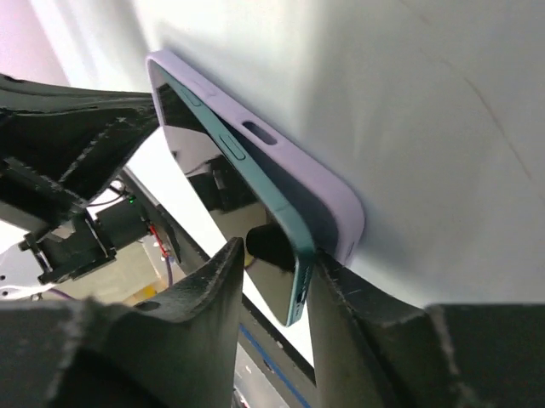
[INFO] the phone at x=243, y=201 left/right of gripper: Left
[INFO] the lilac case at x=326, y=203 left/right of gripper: Right
